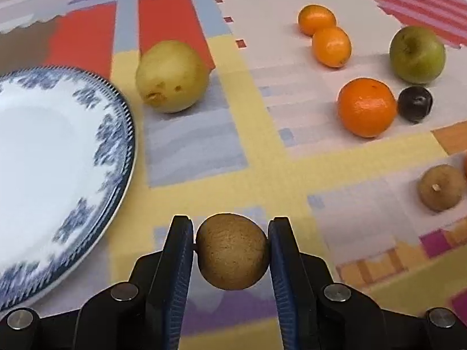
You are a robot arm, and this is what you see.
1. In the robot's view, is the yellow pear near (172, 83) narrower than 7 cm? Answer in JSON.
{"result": true}
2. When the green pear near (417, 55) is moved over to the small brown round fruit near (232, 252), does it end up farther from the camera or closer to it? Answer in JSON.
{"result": "closer"}
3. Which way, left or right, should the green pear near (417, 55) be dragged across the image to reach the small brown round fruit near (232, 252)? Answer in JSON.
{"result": "left"}
